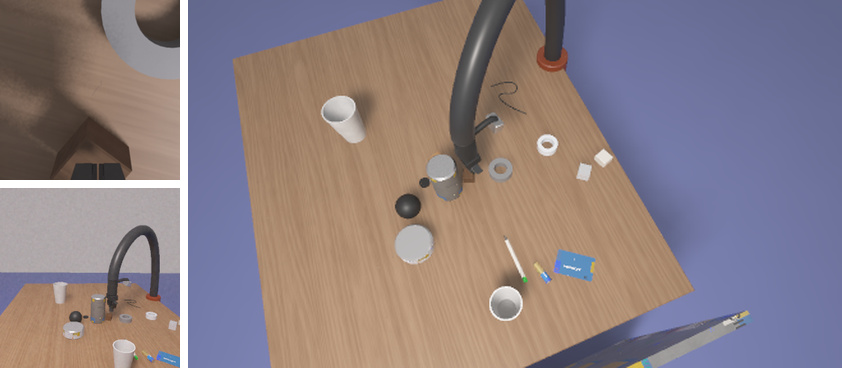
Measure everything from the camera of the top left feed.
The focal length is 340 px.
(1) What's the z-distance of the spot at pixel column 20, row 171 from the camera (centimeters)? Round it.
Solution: The spot at pixel column 20, row 171 sits about 18 cm away.
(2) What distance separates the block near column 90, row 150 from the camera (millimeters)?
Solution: 148 mm, roughly.
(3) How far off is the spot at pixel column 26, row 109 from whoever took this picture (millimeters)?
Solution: Somewhere near 172 mm.
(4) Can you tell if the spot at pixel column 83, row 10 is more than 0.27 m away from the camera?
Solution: Nope
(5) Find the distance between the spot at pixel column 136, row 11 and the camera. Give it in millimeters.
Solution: Close to 156 mm.
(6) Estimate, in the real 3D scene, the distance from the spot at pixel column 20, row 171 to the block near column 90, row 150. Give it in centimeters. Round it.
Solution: Roughly 5 cm.
